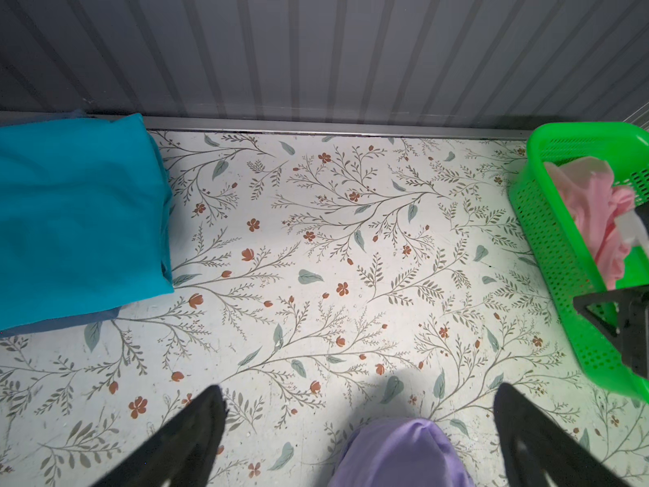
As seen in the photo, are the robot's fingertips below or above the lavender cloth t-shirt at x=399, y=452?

Above.

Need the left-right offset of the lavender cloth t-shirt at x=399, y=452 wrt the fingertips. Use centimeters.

3.9cm right.

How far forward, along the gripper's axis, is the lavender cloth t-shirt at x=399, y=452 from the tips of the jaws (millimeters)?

78mm.

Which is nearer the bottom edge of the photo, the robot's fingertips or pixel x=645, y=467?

Pixel x=645, y=467.

